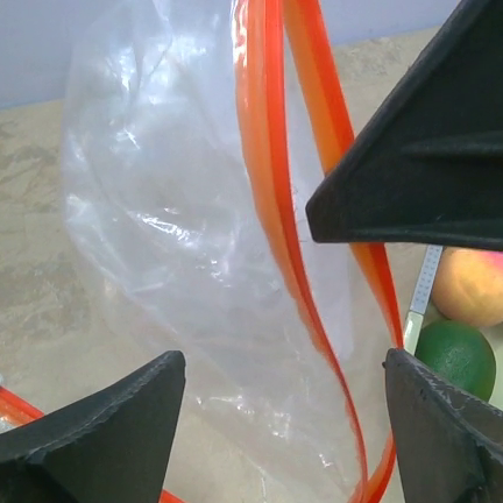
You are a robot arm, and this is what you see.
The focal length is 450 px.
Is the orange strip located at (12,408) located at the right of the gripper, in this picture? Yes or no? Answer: No
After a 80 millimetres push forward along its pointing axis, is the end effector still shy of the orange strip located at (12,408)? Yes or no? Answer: No
